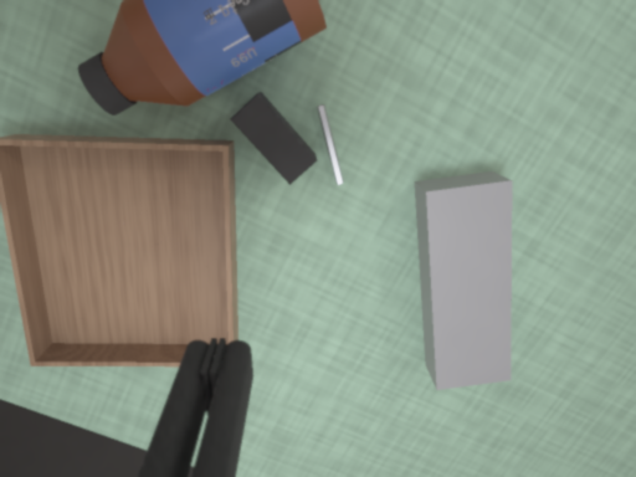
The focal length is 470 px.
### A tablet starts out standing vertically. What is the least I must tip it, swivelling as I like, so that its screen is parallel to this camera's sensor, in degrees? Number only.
71

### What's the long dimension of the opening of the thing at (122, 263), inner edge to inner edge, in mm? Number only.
140

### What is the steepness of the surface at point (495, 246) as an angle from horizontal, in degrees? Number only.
0

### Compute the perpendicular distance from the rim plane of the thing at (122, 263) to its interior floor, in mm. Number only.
23

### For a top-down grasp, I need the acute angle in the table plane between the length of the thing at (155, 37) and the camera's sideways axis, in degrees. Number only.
27

